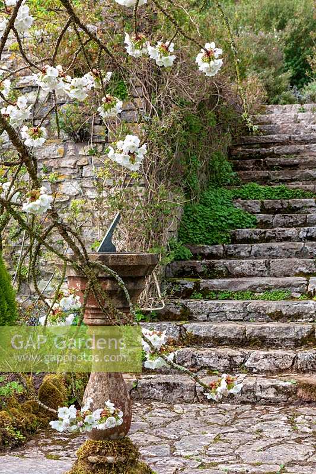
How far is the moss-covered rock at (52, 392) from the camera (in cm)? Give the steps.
Edge pixels: (52, 374), (52, 409)
Physical size ≈ 24.8 cm
Size in pixels = 409 - 374 = 35 px
Focal length ≈ 590 px
Distance = focal length · physical size / size in pixels = 590 · 24.8 / 35 = 418.1 cm
